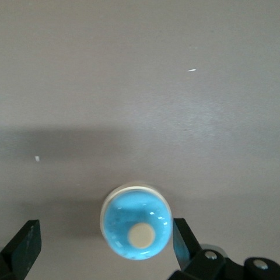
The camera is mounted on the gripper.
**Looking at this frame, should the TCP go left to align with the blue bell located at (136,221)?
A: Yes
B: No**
B

